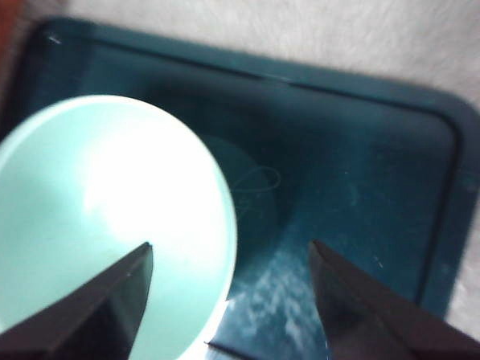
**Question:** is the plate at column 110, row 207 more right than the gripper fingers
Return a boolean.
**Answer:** false

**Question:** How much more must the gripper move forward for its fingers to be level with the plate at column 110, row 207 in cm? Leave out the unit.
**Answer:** 7.6

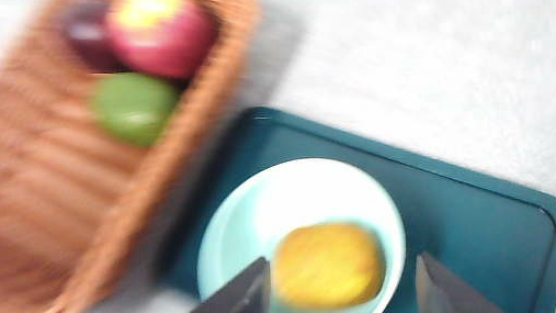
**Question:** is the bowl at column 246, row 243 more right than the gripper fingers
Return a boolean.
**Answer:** false

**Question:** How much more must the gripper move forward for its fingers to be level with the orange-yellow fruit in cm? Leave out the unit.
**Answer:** 14.9

